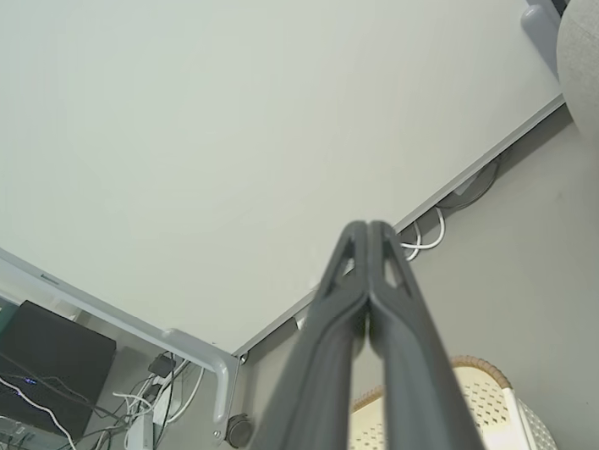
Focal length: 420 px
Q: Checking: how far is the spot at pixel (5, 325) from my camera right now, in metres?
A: 1.718 m.
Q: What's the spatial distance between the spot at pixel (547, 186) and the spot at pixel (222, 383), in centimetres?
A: 82.3 cm.
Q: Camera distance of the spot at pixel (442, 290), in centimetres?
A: 72.5 cm.
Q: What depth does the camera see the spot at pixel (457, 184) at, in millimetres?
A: 750 mm.
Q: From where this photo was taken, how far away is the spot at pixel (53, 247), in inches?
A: 33.7 in.
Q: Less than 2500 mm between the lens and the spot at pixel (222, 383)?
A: Yes.
